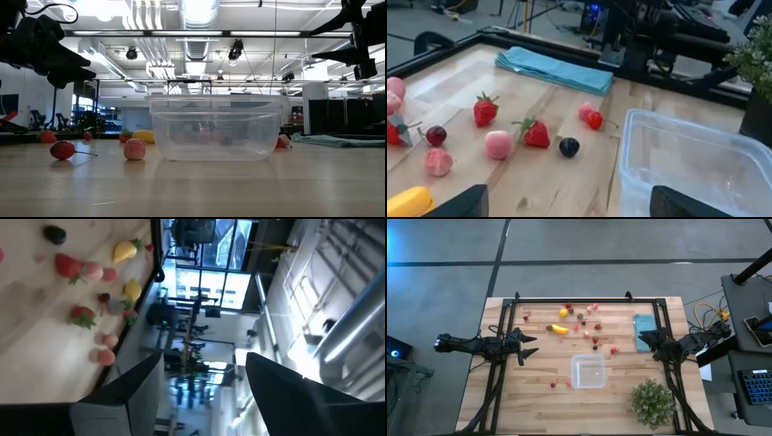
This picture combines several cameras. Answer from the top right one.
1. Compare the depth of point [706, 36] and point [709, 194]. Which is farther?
point [706, 36]
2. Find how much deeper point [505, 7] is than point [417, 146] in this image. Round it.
386 centimetres
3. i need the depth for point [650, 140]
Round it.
50 centimetres
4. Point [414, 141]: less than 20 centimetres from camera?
no
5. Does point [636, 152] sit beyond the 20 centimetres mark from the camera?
yes
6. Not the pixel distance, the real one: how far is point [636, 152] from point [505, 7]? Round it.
412 centimetres
